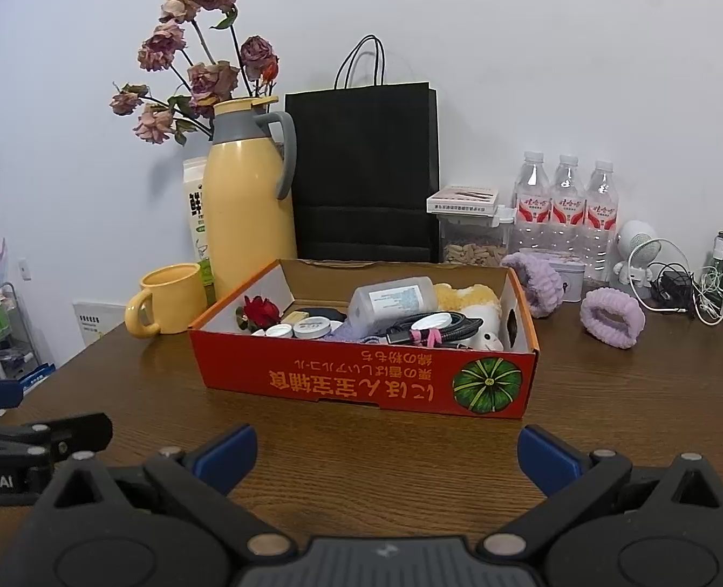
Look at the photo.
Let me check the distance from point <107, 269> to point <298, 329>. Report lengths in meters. 0.945m.
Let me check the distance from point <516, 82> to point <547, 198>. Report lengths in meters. 0.215m.
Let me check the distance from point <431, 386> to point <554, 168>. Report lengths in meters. 0.505m.
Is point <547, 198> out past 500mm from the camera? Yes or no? Yes.
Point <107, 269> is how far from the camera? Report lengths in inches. 41.1in.
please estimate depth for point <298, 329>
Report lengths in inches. 16.8in.
